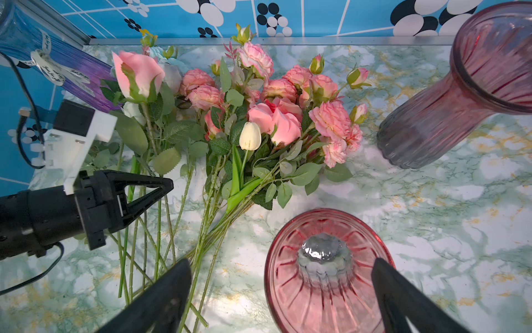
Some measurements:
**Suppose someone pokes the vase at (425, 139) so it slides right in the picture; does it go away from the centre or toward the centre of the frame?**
away from the centre

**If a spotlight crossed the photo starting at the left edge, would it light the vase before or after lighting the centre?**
after

